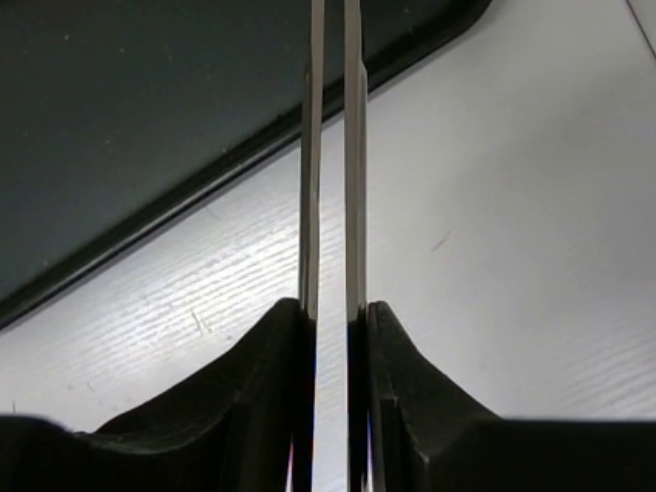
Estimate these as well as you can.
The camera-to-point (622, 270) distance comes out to 0.252 m.
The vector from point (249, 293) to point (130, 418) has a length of 0.207 m.
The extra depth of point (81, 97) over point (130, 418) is 0.206 m.
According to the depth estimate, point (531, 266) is 0.259 m from the camera.
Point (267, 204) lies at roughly 0.279 m from the camera.
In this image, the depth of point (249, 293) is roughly 0.287 m.
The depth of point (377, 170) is 0.267 m.
